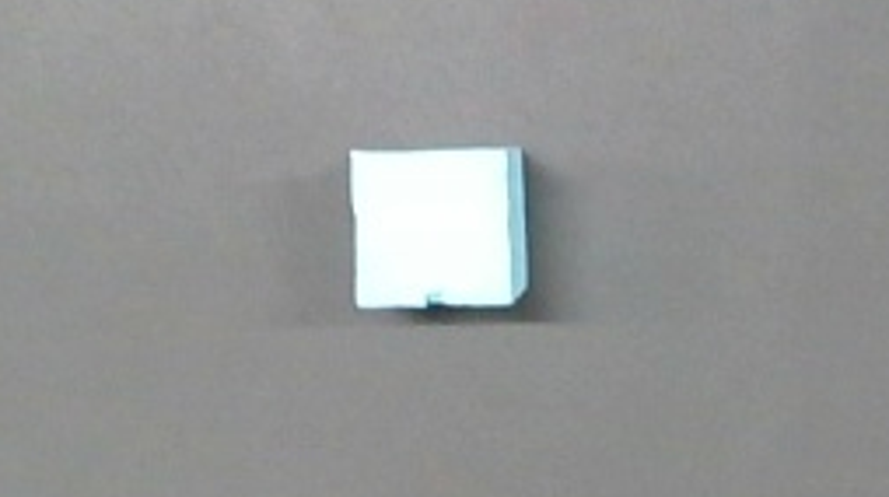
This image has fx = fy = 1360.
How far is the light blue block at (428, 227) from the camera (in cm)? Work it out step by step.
True span ≈ 6.6 cm
Edges: (355, 227), (523, 227)
Span in pixels = 523 - 355 = 168 px
Depth = focal length * true span / span in pixels = 1360 * 6.6 / 168 = 53.4 cm
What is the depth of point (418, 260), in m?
0.537
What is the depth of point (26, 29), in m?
0.574
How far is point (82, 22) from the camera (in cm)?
57.3
